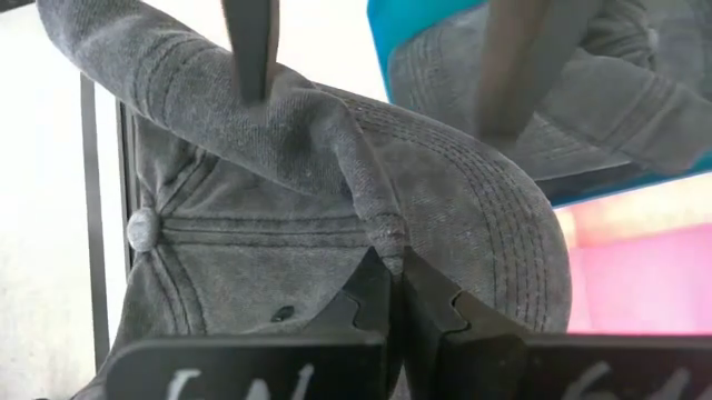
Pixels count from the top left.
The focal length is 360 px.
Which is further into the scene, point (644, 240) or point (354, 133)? point (644, 240)
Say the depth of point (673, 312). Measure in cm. about 26.6 centimeters
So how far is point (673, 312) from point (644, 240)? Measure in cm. about 5.7 centimeters
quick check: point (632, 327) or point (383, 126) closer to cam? point (383, 126)
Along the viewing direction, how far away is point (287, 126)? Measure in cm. about 11.6 centimeters
